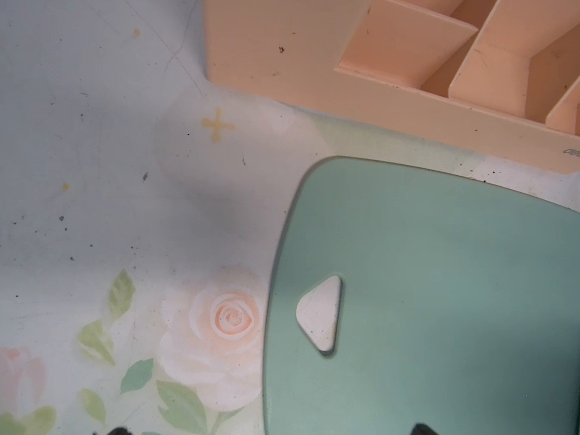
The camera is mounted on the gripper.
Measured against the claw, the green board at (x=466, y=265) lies right.
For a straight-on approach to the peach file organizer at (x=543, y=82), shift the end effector 203 millimetres right and 102 millimetres up.
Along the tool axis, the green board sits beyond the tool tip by 150 millimetres.
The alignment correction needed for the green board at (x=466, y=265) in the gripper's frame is 164 millimetres right and 27 millimetres down.
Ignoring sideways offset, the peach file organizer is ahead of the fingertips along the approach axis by 185 millimetres.
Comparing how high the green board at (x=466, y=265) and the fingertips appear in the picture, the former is higher.
